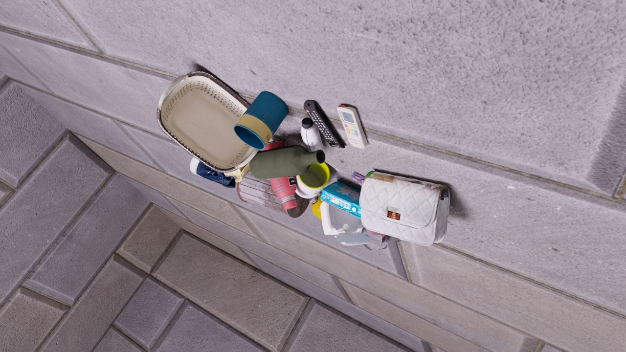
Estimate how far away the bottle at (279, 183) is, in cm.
116.3
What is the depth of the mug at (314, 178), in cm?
117.9
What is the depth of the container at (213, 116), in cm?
110.9
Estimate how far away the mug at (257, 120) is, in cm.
102.0
